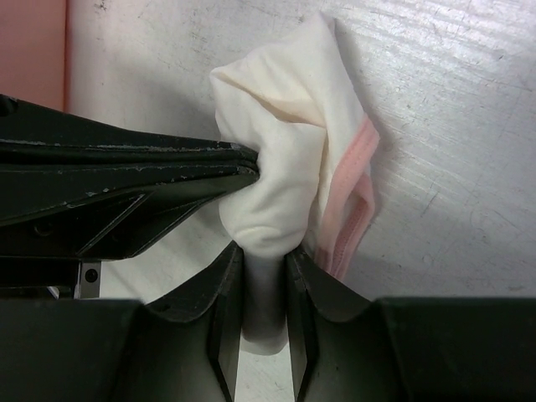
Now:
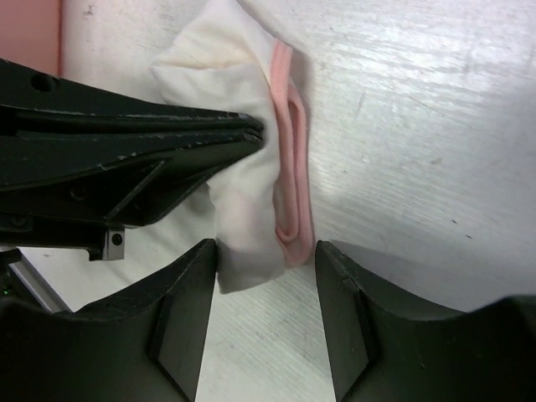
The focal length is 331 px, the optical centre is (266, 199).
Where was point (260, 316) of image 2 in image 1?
[280, 370]
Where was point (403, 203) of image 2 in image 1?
hidden
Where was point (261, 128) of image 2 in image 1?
moved
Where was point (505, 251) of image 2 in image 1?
out of view
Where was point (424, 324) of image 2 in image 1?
on the gripper
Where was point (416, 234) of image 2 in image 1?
hidden
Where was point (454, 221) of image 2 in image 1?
hidden
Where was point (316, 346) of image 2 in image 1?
out of view
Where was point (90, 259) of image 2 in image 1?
moved
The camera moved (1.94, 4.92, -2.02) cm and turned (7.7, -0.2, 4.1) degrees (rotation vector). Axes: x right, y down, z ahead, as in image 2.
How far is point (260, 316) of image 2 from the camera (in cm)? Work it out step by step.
Same point in image 1: (280, 370)
Lens distortion: small
Without the rotation = (280, 370) rotated by (-7.7, 0.2, -4.1) degrees = (297, 429)
Shift in y = 429 − 316 = 113 px
Pixels from centre = 429 − 199 = 230 px
Depth = (focal length × move down − pixels from centre × move ahead) ÷ shift = (331 × 4.92 − 230 × (-2.02)) ÷ 113 = (1628.52 − (-464.6)) ÷ 113 = 2093.12 ÷ 113 = 18.5 cm
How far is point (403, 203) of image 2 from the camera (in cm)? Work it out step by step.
Same point in image 1: hidden, so can't triangulate
Depth ≈ 12.7 cm
